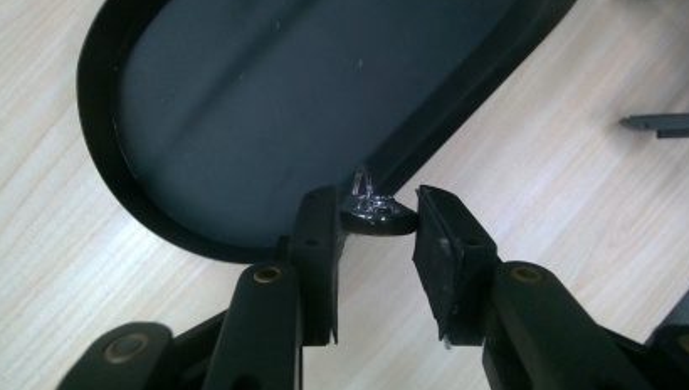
Prompt: From where this photo was taken, how far away is the spot at pixel 232,284?
[A] 5 in [B] 22 in [C] 8 in [D] 13 in
Response: [C] 8 in

Prompt: Depth-wise, which is further back, the spot at pixel 676,170 or the dark oval tray at 99,143?
[A] the spot at pixel 676,170 [B] the dark oval tray at 99,143
Response: [A] the spot at pixel 676,170

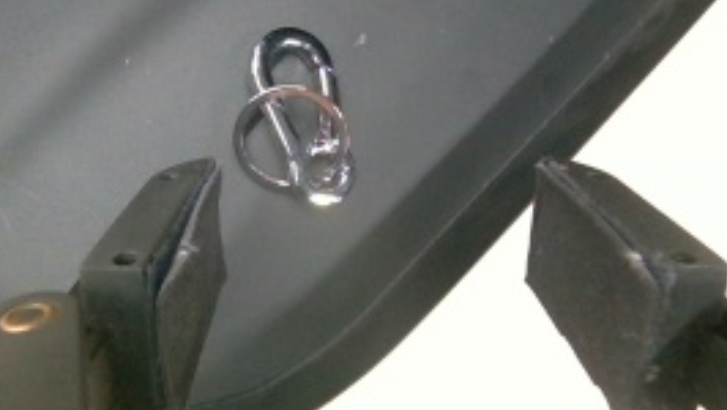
Prompt: From where this photo was taken, how far away is the spot at pixel 569,88?
[A] 7 in [B] 13 in
Response: [A] 7 in

Prompt: Depth-wise, which is further back, the spot at pixel 662,239 or the spot at pixel 476,187?
[A] the spot at pixel 476,187 [B] the spot at pixel 662,239
Response: [A] the spot at pixel 476,187

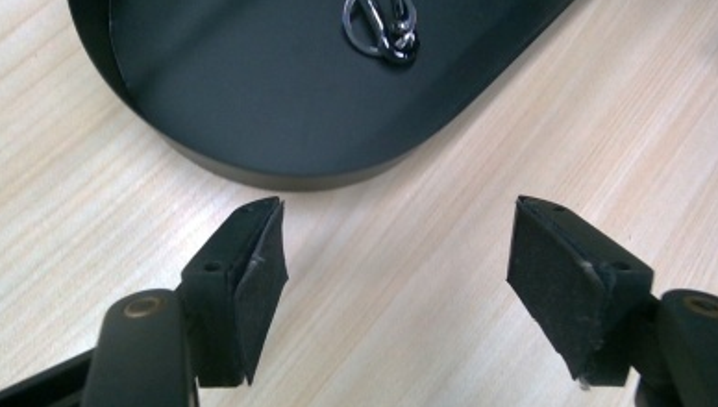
Prompt: From where this photo was taken, how far away is the spot at pixel 204,319?
[A] 3 in [B] 5 in
Response: [A] 3 in

Prompt: Depth-wise, which is further back, the spot at pixel 441,221 or the spot at pixel 602,61?
[A] the spot at pixel 602,61 [B] the spot at pixel 441,221
Response: [A] the spot at pixel 602,61

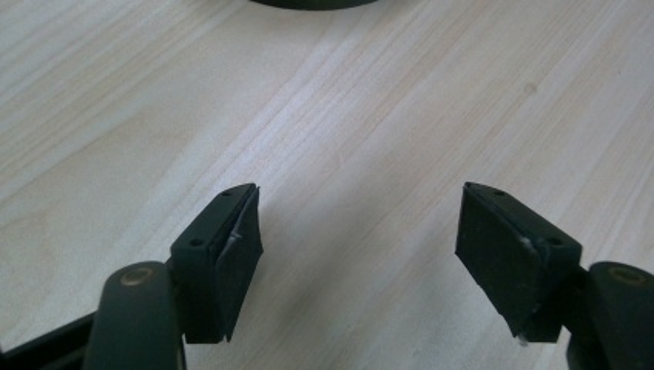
Prompt: From where this photo was taken, how far away is the spot at pixel 198,102?
[A] 5 in [B] 3 in
Response: [A] 5 in

Prompt: Depth-wise, which is further back, the spot at pixel 605,50 or the spot at pixel 355,255?
[A] the spot at pixel 605,50 [B] the spot at pixel 355,255
Response: [A] the spot at pixel 605,50

